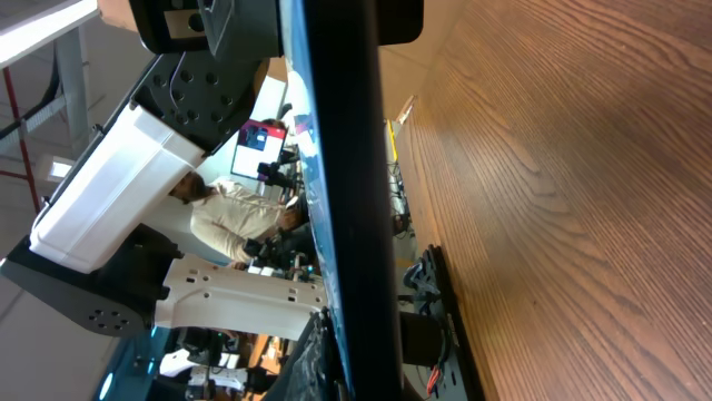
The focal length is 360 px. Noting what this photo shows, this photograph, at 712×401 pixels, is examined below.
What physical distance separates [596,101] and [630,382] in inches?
10.53

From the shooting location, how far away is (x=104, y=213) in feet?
0.945

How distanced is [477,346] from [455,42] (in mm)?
610

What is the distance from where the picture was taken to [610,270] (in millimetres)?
314

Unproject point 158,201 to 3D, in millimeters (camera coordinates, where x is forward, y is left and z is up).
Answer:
(285, 154, -2)

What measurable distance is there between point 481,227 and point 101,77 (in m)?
5.023

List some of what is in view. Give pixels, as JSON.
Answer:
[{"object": "dark bar", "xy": [350, 201]}]

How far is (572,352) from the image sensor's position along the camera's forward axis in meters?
0.327

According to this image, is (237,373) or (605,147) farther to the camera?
(237,373)

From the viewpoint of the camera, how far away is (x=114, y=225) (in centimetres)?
29.6

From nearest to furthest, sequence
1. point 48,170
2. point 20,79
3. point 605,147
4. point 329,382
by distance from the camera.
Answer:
point 329,382
point 605,147
point 20,79
point 48,170

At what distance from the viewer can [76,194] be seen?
0.924 feet

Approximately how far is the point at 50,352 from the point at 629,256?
5.020 meters

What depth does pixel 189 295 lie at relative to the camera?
1.157 ft

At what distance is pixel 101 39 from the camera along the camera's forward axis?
3.931 metres

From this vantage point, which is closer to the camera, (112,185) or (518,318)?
(112,185)

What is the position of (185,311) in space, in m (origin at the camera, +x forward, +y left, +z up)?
(0.356, 0.166, -0.112)

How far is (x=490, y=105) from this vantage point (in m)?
0.574
